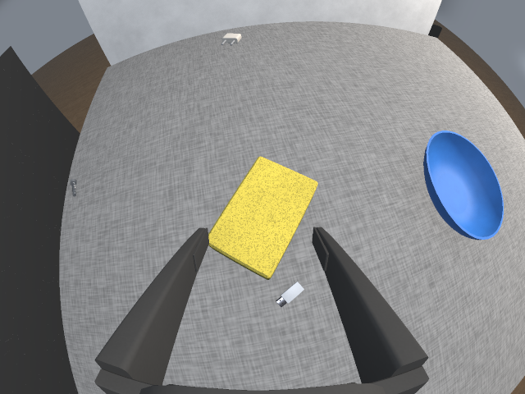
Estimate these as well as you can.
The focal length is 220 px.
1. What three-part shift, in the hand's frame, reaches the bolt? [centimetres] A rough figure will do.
left 27, then up 1, then forward 12
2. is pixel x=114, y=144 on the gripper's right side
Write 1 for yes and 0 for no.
0
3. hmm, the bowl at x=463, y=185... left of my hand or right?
right
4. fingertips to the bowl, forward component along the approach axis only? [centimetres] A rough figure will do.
9
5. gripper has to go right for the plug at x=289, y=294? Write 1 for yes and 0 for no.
1
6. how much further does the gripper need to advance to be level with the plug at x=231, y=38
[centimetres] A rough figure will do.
32
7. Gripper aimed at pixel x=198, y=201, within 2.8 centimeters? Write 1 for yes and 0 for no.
0
